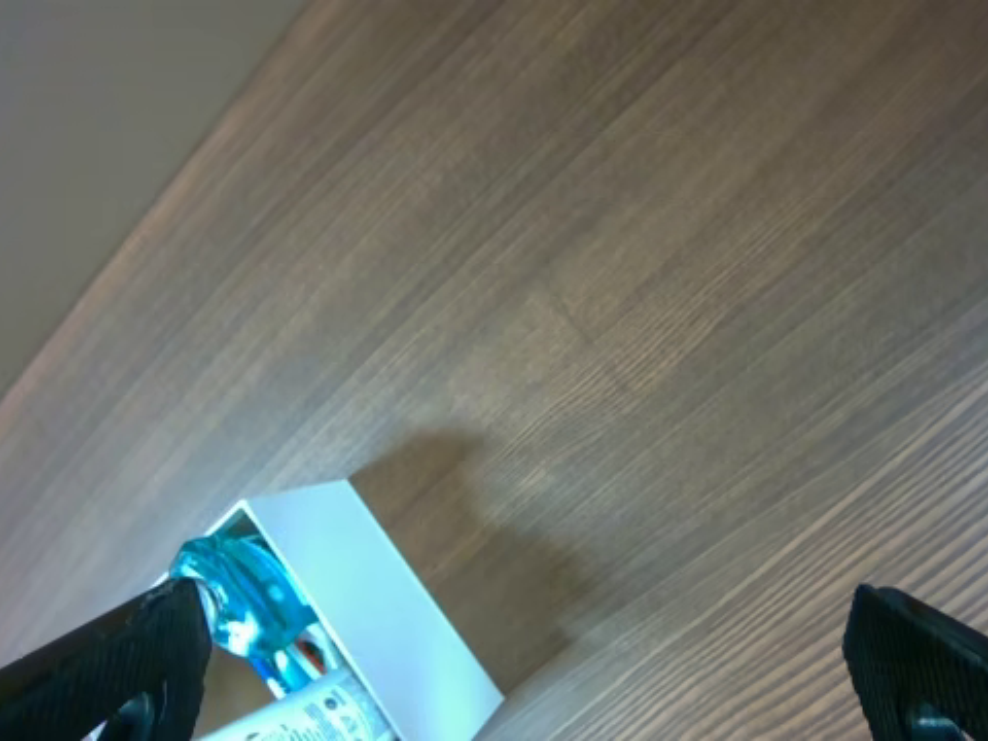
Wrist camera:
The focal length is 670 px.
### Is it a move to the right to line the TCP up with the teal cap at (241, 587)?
no

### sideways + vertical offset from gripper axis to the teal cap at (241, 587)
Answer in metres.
left: 0.158 m and down: 0.177 m

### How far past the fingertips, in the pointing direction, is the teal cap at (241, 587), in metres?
approx. 0.194 m

